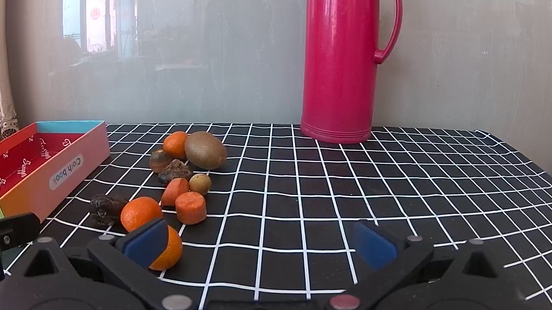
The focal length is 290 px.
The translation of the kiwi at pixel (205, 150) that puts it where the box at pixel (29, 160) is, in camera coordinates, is 0.34 m left, 0.02 m down and 0.02 m forward.
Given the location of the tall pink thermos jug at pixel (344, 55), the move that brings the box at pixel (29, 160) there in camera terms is 0.54 m right, 0.17 m up and 0.05 m forward.
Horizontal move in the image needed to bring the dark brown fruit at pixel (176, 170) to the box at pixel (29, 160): left.
